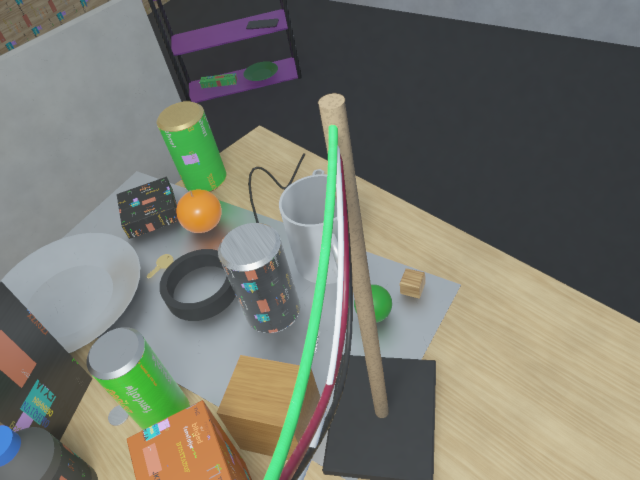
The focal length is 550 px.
The block at (412, 283) closer than 40 in to the lens?
yes
Is the coin at (117, 416) nearer the camera than the spot at pixel (272, 414), or is it the reverse?
the spot at pixel (272, 414)
Need depth of the spot at pixel (39, 402) from the camera. In inches, please.
approx. 21.8 in
Estimate depth: the spot at pixel (294, 0). In inches, please.
approx. 130.5 in
What is the depth value of the spot at pixel (270, 467)? In inches, please.
approx. 7.5 in
